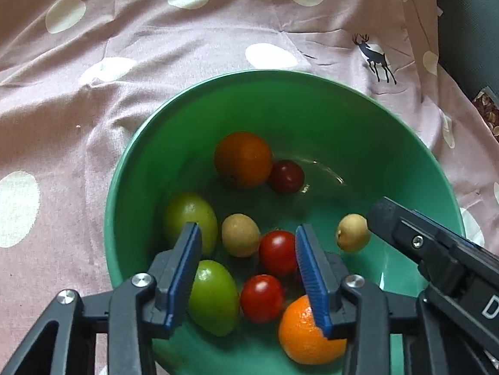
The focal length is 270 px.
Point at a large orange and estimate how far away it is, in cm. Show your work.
Pixel: (243, 160)
Endpoints: (214, 160), (273, 160)
Size in pixels = 273 - 214 = 59 px
Actual size ≈ 4.2 cm
Depth = focal length * actual size / size in pixels = 270 * 4.2 / 59 = 19.2 cm
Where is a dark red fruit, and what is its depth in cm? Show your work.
Pixel: (286, 176)
Endpoints: (281, 194), (292, 161)
Size in pixels = sqrt((292 - 281)^2 + (194 - 161)^2) = 35 px
Actual size ≈ 2.6 cm
Depth = focal length * actual size / size in pixels = 270 * 2.6 / 35 = 20.1 cm
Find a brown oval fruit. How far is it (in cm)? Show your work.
Pixel: (240, 235)
Endpoints: (221, 236), (262, 236)
Size in pixels = 262 - 221 = 41 px
Actual size ≈ 2.5 cm
Depth = focal length * actual size / size in pixels = 270 * 2.5 / 41 = 16.5 cm
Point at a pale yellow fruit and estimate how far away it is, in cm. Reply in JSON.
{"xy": [352, 232], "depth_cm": 15.7}
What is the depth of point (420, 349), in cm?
5.1
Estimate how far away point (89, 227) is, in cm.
14.6
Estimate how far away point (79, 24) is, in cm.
27.8
